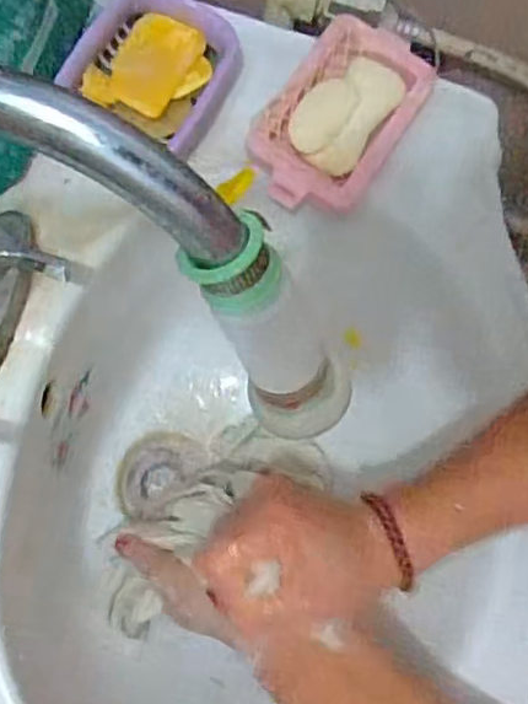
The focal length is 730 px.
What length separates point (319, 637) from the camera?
0.339 m

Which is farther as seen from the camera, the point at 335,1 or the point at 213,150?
the point at 335,1

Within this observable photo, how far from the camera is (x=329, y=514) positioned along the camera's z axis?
0.349 meters

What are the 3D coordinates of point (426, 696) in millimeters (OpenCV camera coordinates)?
(76, 162, 344)

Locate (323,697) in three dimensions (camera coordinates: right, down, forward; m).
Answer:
(0.027, 0.159, 0.333)

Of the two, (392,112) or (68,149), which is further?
(392,112)

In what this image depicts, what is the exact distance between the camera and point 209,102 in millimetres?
470

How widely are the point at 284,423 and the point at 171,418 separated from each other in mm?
275

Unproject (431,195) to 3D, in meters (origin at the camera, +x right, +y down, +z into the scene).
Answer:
(0.114, -0.106, 0.521)

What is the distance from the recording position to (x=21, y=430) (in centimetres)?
38.8

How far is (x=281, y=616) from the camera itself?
338 mm

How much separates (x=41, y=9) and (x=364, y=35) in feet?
0.710

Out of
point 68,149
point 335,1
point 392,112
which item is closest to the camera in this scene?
point 68,149

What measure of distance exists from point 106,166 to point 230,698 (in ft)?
1.176

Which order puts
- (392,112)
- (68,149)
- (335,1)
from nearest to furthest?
(68,149)
(392,112)
(335,1)

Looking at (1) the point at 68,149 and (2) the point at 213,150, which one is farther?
(2) the point at 213,150

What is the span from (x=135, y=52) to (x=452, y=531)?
34.6 cm

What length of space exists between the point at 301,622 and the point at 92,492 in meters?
0.226

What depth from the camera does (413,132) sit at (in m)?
0.518

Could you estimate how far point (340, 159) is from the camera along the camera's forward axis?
1.613 ft

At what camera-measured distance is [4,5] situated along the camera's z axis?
401 millimetres

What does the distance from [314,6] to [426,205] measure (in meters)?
0.317

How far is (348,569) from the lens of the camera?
34.2cm
